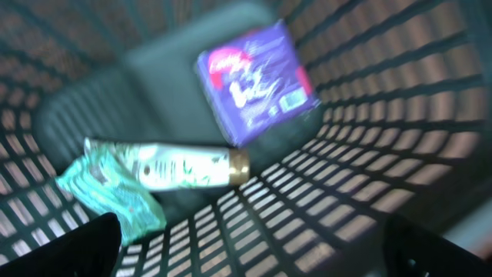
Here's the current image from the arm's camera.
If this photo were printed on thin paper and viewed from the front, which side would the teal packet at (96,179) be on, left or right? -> left
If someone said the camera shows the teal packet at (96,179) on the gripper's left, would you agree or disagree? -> agree
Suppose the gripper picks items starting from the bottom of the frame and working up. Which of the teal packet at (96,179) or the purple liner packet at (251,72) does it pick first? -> the teal packet
